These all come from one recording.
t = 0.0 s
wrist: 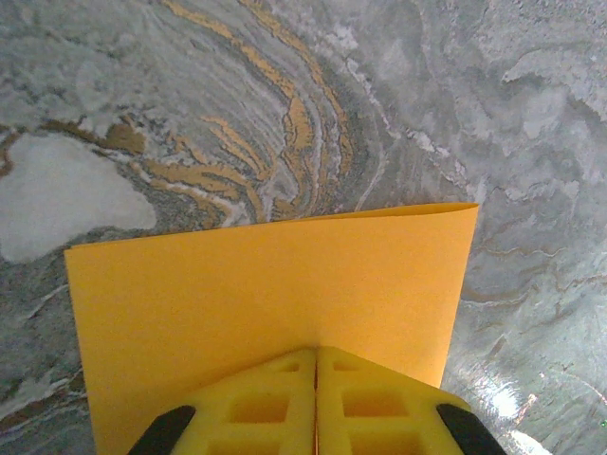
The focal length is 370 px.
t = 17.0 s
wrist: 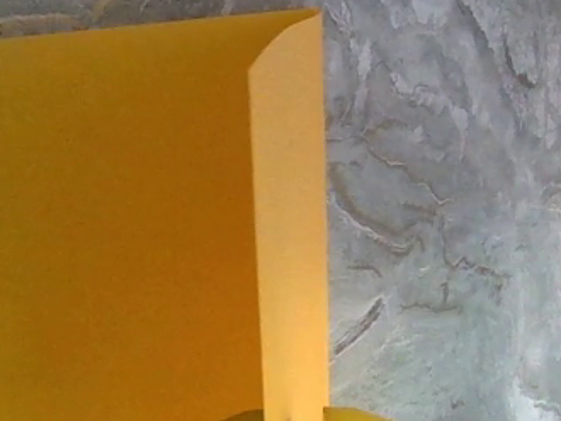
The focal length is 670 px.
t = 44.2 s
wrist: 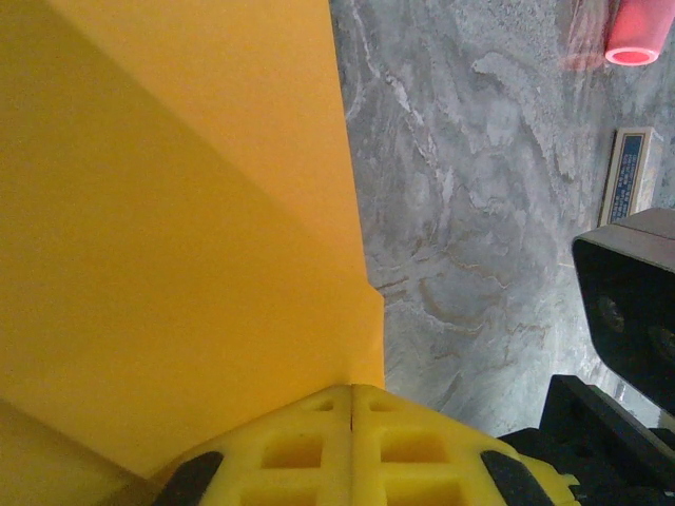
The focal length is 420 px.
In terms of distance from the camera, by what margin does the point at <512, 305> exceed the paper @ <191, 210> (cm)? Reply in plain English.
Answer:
Measured from the camera, the point at <512, 305> sits behind the paper @ <191, 210> by 11.2 cm.
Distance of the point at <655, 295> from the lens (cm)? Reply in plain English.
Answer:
In this image, the depth of the point at <655, 295> is roughly 8.8 cm.
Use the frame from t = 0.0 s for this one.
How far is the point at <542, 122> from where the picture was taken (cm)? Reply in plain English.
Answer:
Along the camera's viewing axis, the point at <542, 122> is 12.0 cm out.
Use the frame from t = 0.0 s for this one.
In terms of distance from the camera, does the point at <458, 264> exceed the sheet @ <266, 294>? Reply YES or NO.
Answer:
YES
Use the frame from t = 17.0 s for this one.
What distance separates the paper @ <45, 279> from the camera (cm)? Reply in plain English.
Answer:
The paper @ <45, 279> lies at roughly 9.3 cm from the camera.
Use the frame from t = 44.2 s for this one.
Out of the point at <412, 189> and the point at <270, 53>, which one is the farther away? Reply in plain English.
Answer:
Given the point at <412, 189> and the point at <270, 53>, the farther one from the lens is the point at <412, 189>.
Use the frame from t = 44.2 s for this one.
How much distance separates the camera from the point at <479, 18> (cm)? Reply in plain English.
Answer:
The point at <479, 18> is at a depth of 10.9 cm.
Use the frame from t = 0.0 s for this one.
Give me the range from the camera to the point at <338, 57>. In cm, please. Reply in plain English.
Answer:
The scene depth at the point at <338, 57> is 7.4 cm.
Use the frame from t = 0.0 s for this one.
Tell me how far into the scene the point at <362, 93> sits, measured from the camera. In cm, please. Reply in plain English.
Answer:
The point at <362, 93> sits 7.9 cm from the camera.
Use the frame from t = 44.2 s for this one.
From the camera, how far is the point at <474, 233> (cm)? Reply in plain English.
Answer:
The point at <474, 233> lies at roughly 13.1 cm from the camera.
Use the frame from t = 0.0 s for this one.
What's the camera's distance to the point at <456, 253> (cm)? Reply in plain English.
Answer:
The distance between the lens and the point at <456, 253> is 10.8 cm.
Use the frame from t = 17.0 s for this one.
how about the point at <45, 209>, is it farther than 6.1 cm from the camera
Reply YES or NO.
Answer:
YES
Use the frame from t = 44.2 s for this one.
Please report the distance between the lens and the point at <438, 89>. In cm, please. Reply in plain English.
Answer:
From the lens, the point at <438, 89> is about 10.2 cm away.
